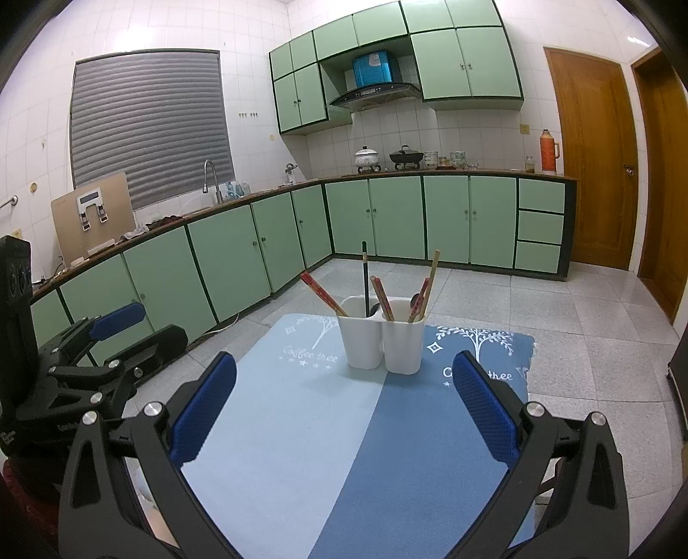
Give me the depth of the point at (377, 376).
Around 0.46m.
What is the direct line distance between the point at (206, 142) and the point at (311, 238)?
Somewhere around 1.29m.
Is the camera more than 1m away from the point at (206, 142)? True or false?
true
For this image, determine the depth of the point at (254, 179).
Depth: 2.29m.
Which is closest to the camera between the point at (293, 434) and the point at (311, 238)?
The point at (293, 434) is in front.
I want to know how far the point at (254, 179) is from the point at (156, 288).
About 1.48m.
